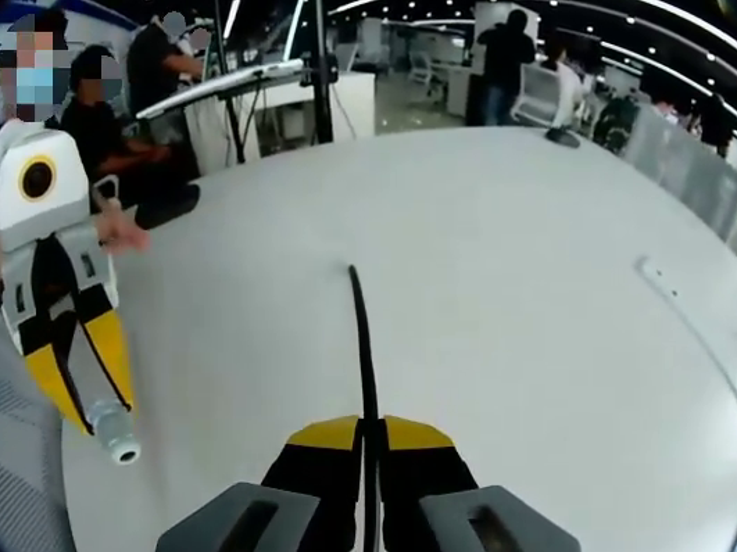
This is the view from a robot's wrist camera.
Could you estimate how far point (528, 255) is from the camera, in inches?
9.6 inches

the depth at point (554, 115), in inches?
73.4 inches

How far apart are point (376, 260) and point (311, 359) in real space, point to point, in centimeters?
10.1 centimeters

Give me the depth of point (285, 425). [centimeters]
14.1 centimeters

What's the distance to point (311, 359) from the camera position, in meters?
0.172 meters

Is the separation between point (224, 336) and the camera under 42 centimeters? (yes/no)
yes

